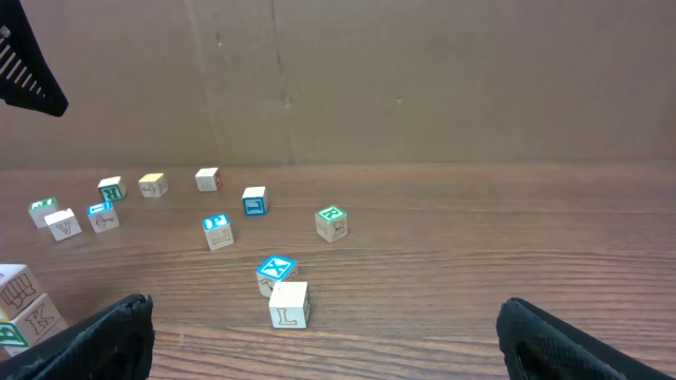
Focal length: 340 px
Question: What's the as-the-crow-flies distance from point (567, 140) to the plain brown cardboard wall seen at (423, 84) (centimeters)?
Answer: About 26.1 centimeters.

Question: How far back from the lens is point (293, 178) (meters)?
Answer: About 0.589 meters.

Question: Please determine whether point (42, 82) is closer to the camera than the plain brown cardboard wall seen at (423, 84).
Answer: Yes.

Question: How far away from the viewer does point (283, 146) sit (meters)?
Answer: About 0.635 meters.

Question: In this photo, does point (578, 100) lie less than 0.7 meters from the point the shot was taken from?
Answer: Yes.

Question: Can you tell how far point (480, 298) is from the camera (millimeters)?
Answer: About 323 millimeters.

